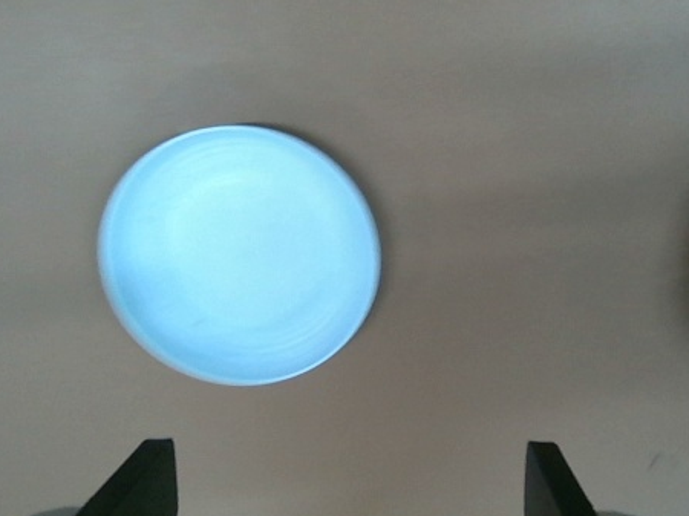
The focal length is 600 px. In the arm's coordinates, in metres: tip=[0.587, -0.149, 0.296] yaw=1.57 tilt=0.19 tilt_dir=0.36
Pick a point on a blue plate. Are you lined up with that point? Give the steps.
Blue plate: at (238, 248)
Spot straight below the gripper: (345, 231)
Error right in the picture ≈ -0.082 m
Error up in the picture ≈ -0.012 m
Picture right, in the arm's axes = (cos(yaw), sin(yaw)) = (cos(1.57), sin(1.57)) = (0.001, 1.000)
Picture up, in the arm's axes = (-sin(yaw), cos(yaw)) = (-1.000, 0.001)
Move = error right * picture right + error up * picture up = -0.082 * (0.001, 1.000) + (-0.012) * (-1.000, 0.001) = (0.012, -0.082) m
Goal = tip + move = (0.587, -0.149) + (0.012, -0.082) = (0.599, -0.231) m
Distance to move = sqrt(0.012^2 + (-0.082)^2) = 0.083 m
Lined up (within 0.02 m)? 0.083 >= 0.02, so no
